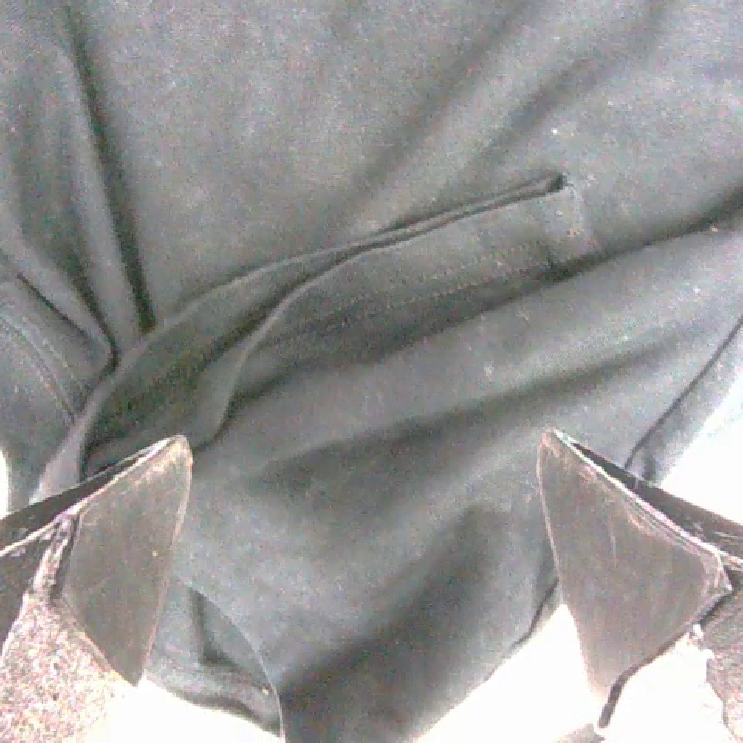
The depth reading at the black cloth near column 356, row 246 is 17 centimetres.
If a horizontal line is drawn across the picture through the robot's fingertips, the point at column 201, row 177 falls above it.
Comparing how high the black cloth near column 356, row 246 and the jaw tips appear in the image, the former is higher.
